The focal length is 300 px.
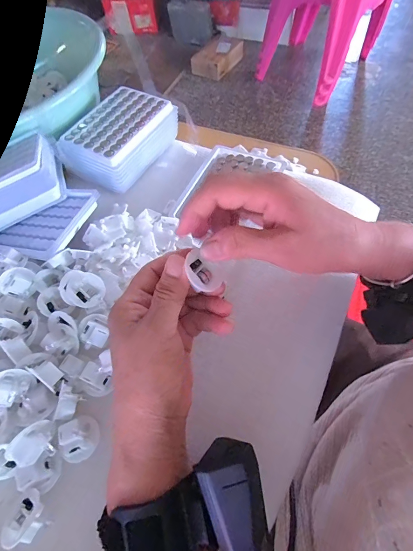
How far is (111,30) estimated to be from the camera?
2.14 m

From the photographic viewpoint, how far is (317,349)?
28.9cm

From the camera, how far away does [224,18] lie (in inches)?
75.76

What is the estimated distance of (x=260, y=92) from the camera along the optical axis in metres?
1.67

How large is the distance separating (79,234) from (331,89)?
5.489 ft

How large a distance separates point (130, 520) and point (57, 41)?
23.29 inches

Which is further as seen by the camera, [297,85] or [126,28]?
[126,28]

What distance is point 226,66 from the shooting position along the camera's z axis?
67.99 inches

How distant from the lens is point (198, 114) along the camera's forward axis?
1581mm

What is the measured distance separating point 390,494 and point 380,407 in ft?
0.30

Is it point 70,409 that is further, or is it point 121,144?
point 121,144

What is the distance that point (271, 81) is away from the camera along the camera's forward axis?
1723 millimetres

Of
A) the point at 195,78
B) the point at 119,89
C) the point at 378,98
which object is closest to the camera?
the point at 119,89

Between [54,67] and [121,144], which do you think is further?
[54,67]

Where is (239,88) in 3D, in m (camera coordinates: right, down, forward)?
(0.190, -1.065, 1.718)

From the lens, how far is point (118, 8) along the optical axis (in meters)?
2.00

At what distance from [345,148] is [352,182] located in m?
0.23

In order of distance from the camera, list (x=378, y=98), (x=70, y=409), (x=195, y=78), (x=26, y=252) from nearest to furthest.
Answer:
1. (x=70, y=409)
2. (x=26, y=252)
3. (x=378, y=98)
4. (x=195, y=78)

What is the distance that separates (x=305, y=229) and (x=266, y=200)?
0.101ft

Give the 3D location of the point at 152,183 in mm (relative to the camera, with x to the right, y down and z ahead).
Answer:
(-66, -112, 368)

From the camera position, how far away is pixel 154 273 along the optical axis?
230 millimetres

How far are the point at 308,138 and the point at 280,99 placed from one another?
34.4 centimetres

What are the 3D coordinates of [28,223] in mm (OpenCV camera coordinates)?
(-201, -59, 341)
